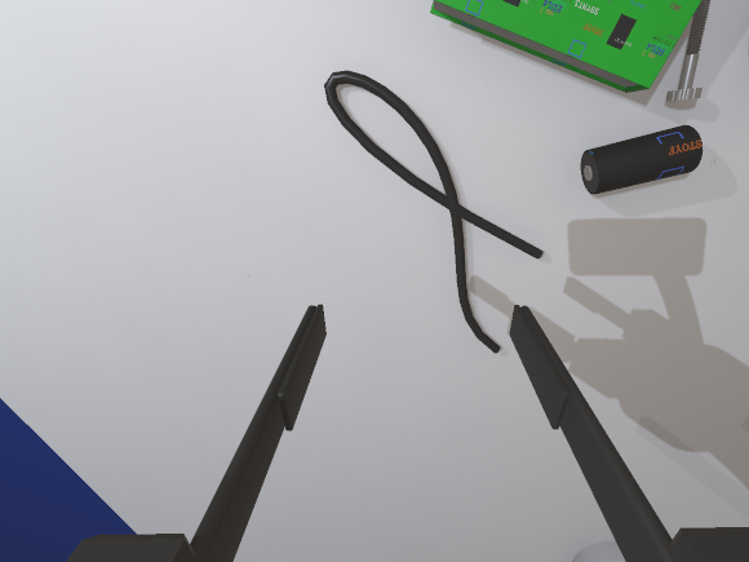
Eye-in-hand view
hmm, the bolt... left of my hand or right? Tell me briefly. Going by the photo, right.
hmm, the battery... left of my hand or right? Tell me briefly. Going by the photo, right.
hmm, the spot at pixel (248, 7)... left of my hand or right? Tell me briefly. Going by the photo, left.
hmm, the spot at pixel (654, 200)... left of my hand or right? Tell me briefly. Going by the photo, right.
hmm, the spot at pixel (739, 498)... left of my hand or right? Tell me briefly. Going by the photo, right.
